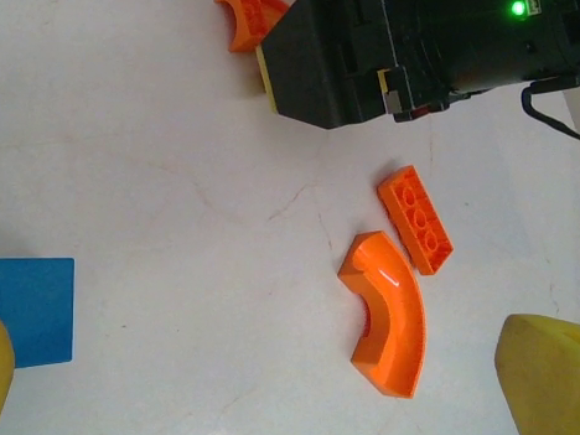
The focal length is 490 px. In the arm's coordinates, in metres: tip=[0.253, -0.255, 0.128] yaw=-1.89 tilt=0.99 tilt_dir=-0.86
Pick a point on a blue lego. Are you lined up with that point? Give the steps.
Blue lego: pixel (27, 291)
Spot straight below the gripper: (63, 341)
Gap right in the image ≈ -0.023 m
Gap up in the image ≈ 0.015 m
Image right, in the arm's axes = (cos(yaw), sin(yaw)) = (cos(-1.89), sin(-1.89)) = (-0.314, -0.949)
Image up, in the arm's axes = (-sin(yaw), cos(yaw)) = (0.949, -0.314)
Move = gap right * image right + gap up * image up = -0.023 * (-0.314, -0.949) + 0.015 * (0.949, -0.314) = (0.021, 0.017) m
Goal = tip + move = (0.253, -0.255) + (0.021, 0.017) = (0.274, -0.238) m
Length of the move = sqrt(0.021^2 + 0.017^2) = 0.027 m
Lined up (within 0.02 m)? 0.027 >= 0.02, so no
